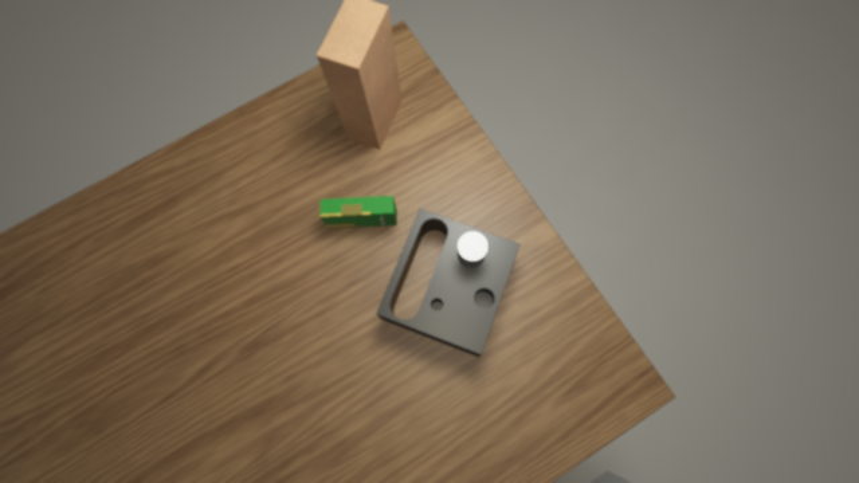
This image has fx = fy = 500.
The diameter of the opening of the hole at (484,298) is 2.6 cm.
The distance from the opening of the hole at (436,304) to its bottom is 3.1 cm.
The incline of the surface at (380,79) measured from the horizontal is 90°.
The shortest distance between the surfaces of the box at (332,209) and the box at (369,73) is 9.5 cm.
